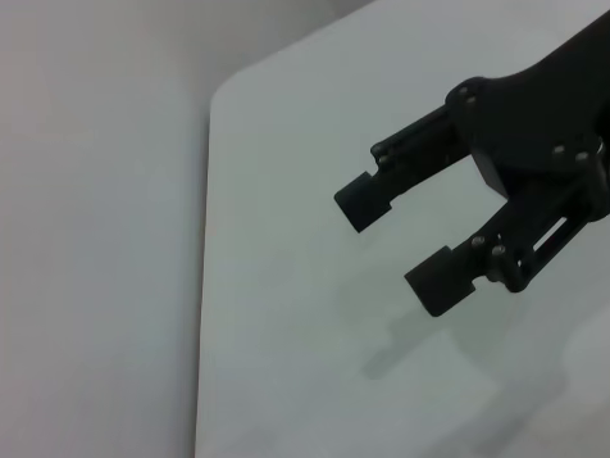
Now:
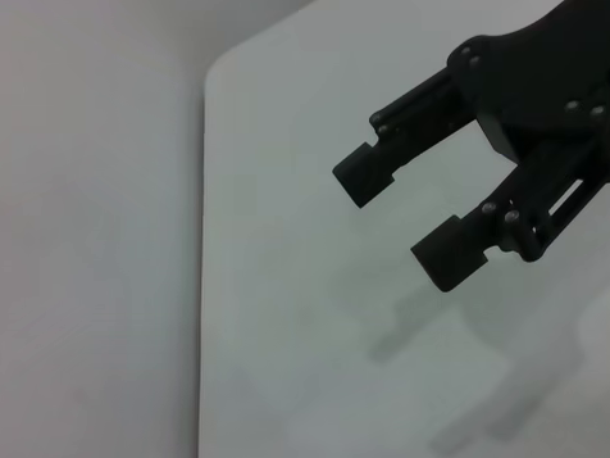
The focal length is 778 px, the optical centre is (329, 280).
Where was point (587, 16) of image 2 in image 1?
[577, 65]
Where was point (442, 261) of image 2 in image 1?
[433, 288]
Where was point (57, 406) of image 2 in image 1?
[62, 408]
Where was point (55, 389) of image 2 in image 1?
[62, 392]
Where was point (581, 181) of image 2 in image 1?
[565, 219]
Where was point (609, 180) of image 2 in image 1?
[591, 220]
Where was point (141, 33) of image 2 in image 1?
[157, 52]
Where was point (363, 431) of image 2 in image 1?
[355, 445]
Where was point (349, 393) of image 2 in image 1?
[343, 407]
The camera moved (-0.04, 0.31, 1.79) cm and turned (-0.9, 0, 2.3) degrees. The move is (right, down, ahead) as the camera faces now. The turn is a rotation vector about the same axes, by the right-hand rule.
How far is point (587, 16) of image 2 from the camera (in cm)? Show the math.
Same point in image 1: (577, 65)
Lens distortion: small
Without the rotation = (577, 65) rotated by (0.9, 0, -2.3) degrees = (569, 42)
Parallax in y = 42 - 16 = 26 px
Pixels from centre = 42 - 280 = -238 px
Depth = (focal length * move down - pixels from centre * move ahead) / parallax = (778 * 0.31 - (-238) * 1.79) / 26 = (241.18 - (-426.02)) / 26 = 667.2 / 26 = 25.7 cm
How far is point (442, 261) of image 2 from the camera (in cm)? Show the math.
Same point in image 1: (433, 288)
Lens distortion: small
Without the rotation = (433, 288) rotated by (0.9, 0, -2.3) degrees = (433, 272)
Parallax in y = 272 - 261 = 11 px
Pixels from centre = 272 - 280 = -8 px
Depth = (focal length * move down - pixels from centre * move ahead) / parallax = (778 * 0.31 - (-8) * 1.79) / 11 = (241.18 - (-14.32)) / 11 = 255.5 / 11 = 23.2 cm
